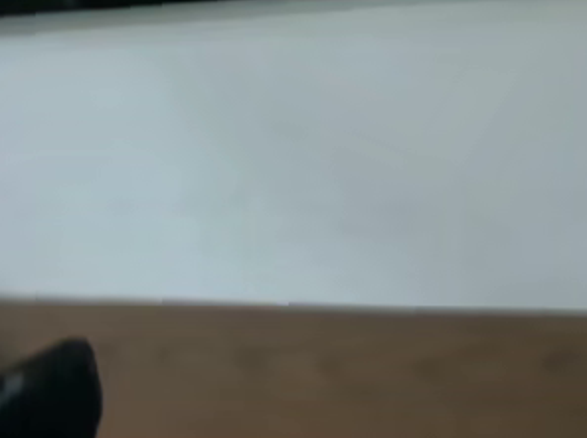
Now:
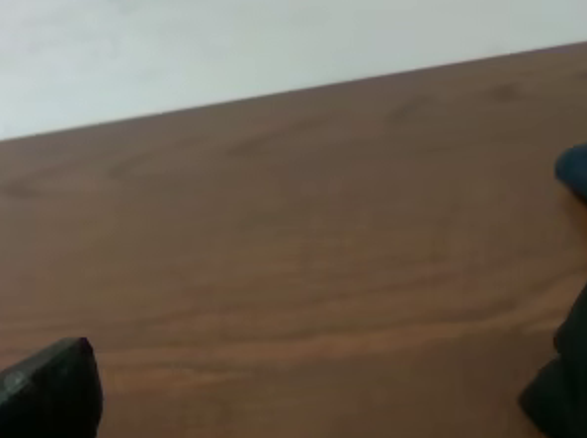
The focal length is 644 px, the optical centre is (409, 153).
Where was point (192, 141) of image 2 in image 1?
[383, 345]
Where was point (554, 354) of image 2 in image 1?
out of view
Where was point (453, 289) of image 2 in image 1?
out of view
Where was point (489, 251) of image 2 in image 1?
out of view
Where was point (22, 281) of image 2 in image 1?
out of view
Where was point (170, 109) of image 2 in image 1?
[366, 307]
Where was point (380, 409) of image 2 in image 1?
out of view
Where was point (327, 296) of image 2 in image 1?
out of view
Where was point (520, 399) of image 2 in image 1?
out of view
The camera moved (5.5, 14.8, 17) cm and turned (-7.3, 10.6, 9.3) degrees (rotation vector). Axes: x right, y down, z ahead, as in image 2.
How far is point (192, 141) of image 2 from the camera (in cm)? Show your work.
In image 1: (383, 345)
Lens distortion: small
Without the rotation = (383, 345) rotated by (7.3, -10.6, -9.3) degrees = (289, 273)
Shift in y = 273 - 141 = 132 px
Pixels from centre = 273 - 153 = 120 px
Depth = (focal length · move down - pixels from centre · move ahead) / shift = (644 · 14.8 - 120 · 17) / 132 = (9531.2 - 2040) / 132 = 7491.2 / 132 = 56.8 cm
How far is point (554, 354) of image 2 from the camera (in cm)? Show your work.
In image 1: out of view, so can't triangulate
Depth ≈ 30.5 cm
